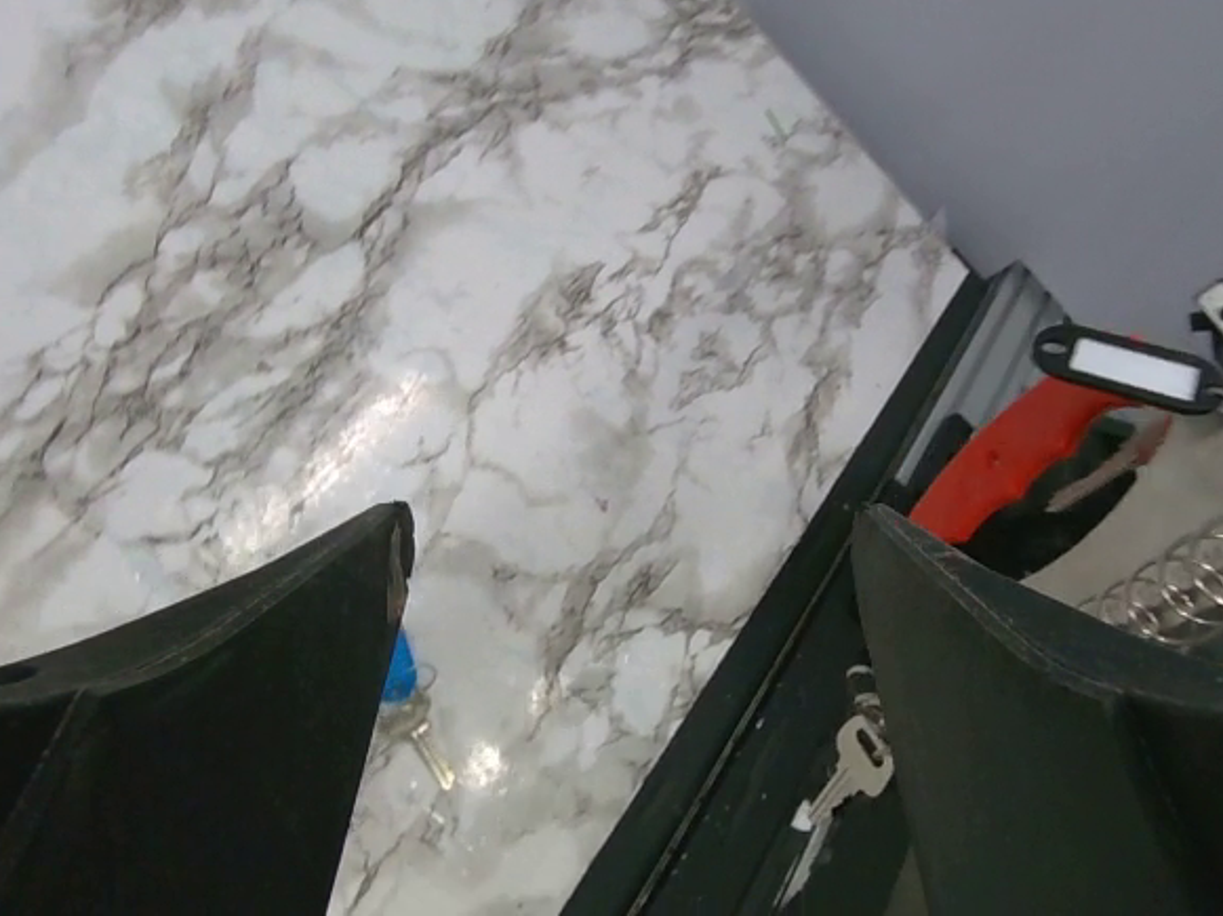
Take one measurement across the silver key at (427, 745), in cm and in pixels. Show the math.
Actual size: about 4.4 cm
Edges: (399, 704), (453, 784)
Apparent size = sqrt((453 - 399)^2 + (784 - 704)^2) = 97 px
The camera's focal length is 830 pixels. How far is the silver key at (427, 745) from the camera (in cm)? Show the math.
Distance from the camera = focal length * actual size / apparent size = 830 * 4.4 / 97 = 37.6 cm
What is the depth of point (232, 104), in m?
0.425
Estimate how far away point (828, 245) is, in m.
0.626
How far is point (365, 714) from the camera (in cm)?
12.7
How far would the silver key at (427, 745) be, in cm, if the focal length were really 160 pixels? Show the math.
Distance from the camera = focal length * actual size / apparent size = 160 * 4.4 / 97 = 7.3 cm
